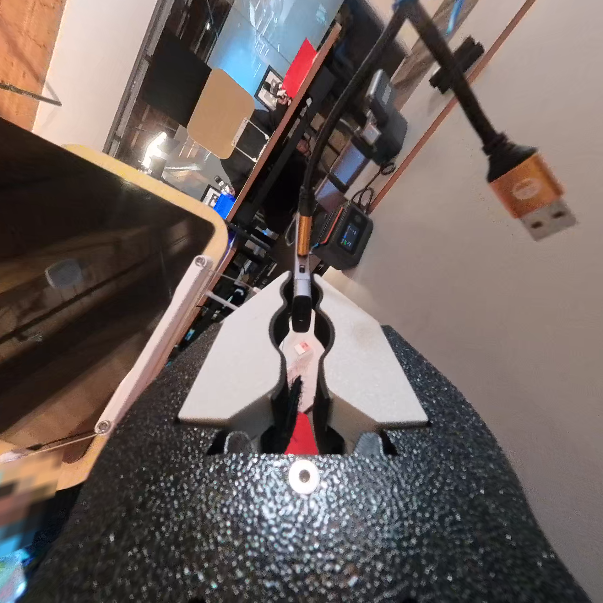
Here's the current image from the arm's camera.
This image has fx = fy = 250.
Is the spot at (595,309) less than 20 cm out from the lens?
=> yes
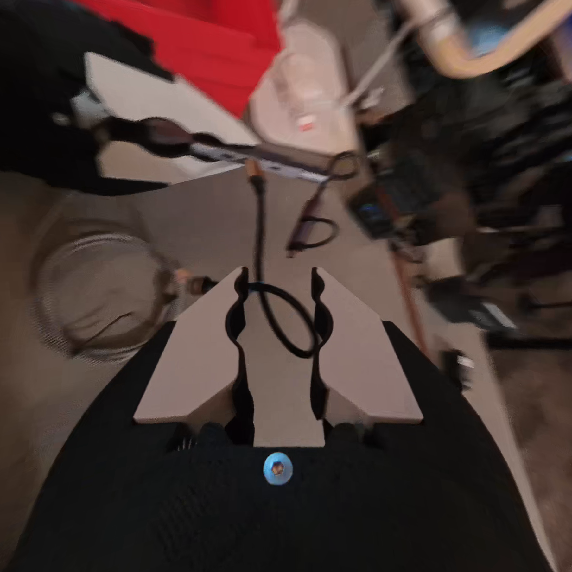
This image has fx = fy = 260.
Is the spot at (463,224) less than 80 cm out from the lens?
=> yes
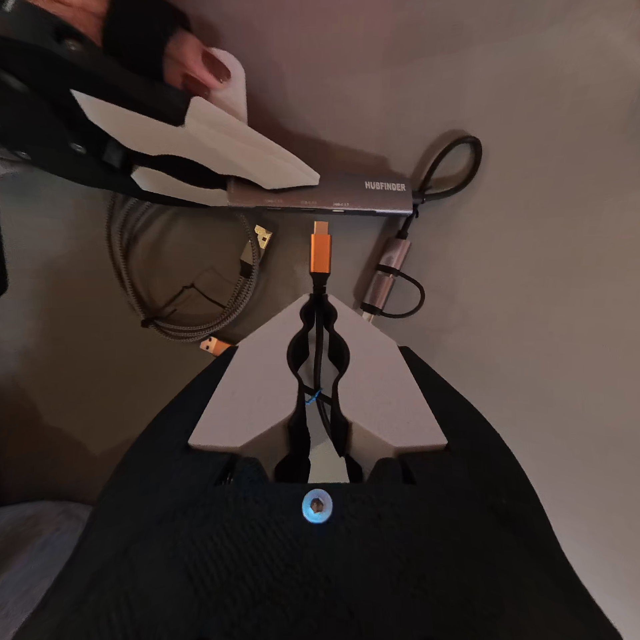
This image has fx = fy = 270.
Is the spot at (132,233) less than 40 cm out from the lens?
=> yes
